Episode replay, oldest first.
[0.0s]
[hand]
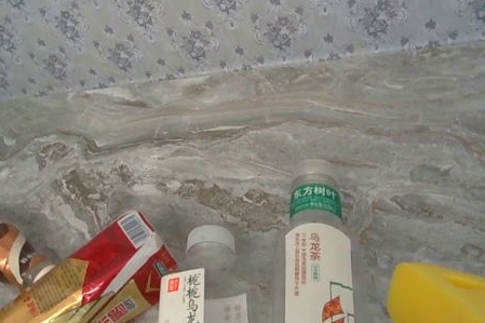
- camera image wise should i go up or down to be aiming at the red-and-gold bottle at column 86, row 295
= down
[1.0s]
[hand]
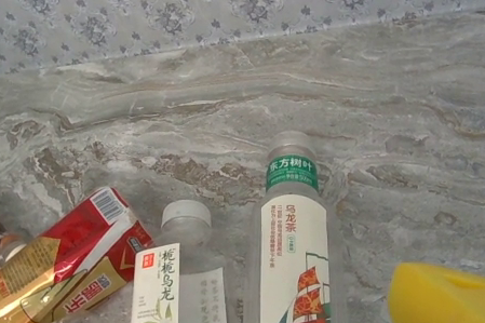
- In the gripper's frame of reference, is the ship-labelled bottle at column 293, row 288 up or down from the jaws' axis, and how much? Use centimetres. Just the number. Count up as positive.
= -11.9
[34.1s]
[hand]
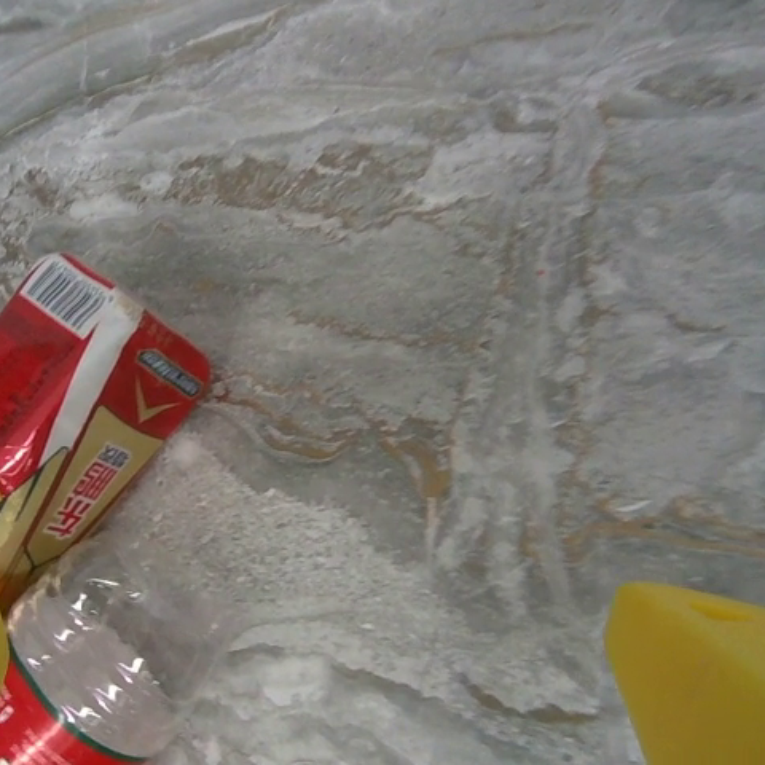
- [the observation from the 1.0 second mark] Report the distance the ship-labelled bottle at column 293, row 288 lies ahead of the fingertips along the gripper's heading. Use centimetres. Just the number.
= 11.3
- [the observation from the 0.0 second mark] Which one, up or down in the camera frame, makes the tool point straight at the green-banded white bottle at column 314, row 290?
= down
